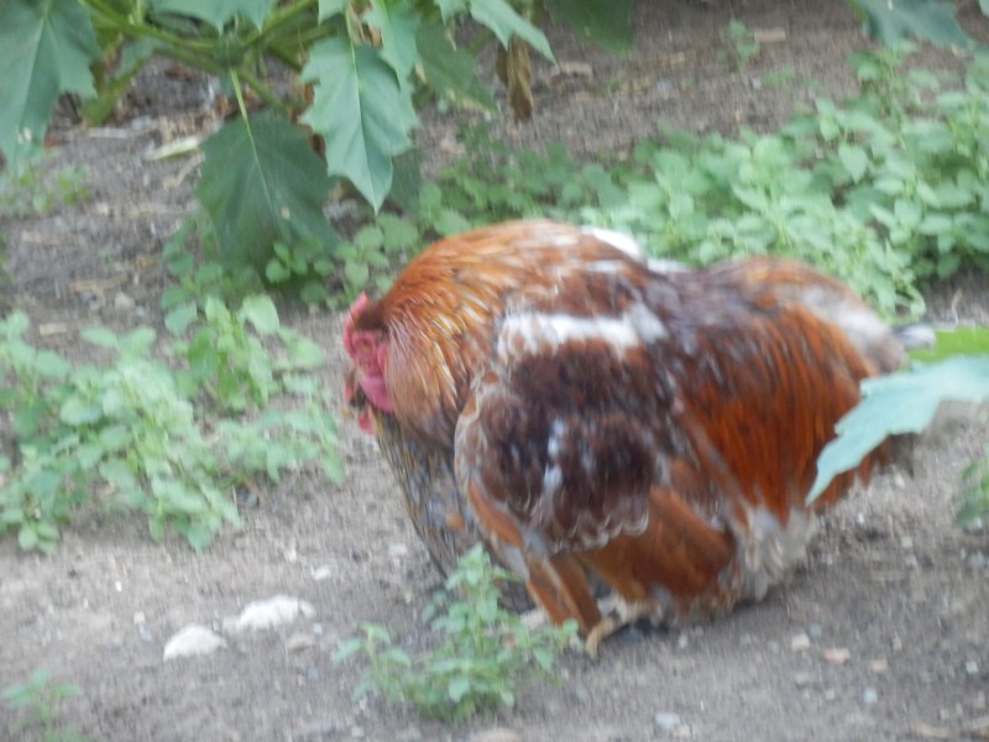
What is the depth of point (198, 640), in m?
4.219
